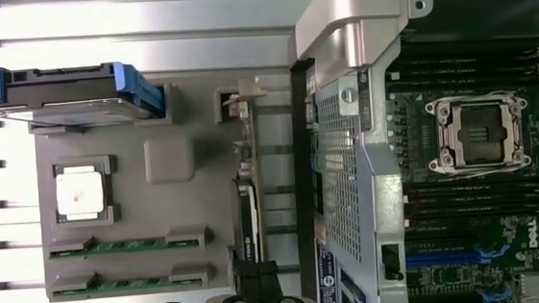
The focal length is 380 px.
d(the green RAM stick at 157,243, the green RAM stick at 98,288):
68 millimeters.
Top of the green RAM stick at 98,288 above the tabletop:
18 millimeters.
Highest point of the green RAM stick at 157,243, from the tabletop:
20 millimeters.
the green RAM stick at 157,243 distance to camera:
352 millimeters.
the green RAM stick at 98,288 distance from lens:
350 millimeters.
